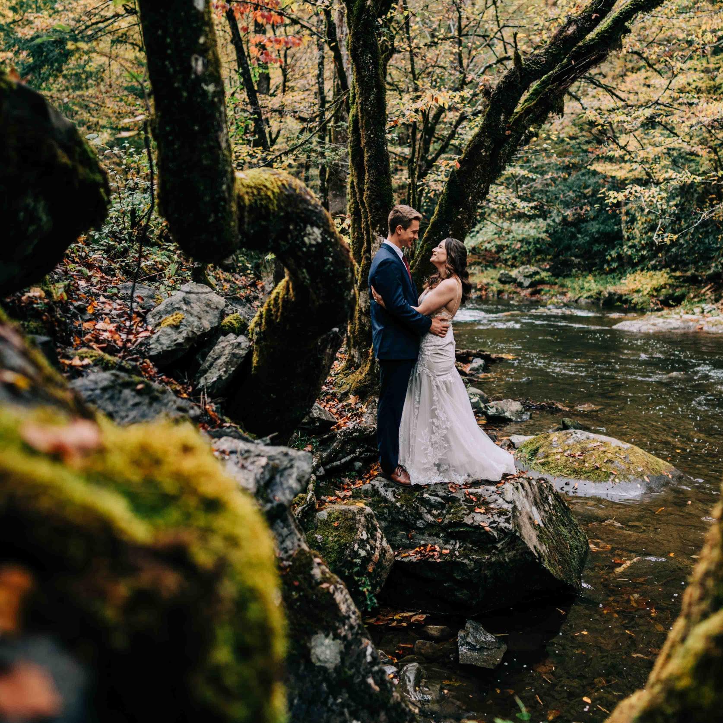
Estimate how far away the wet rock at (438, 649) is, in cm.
505.1
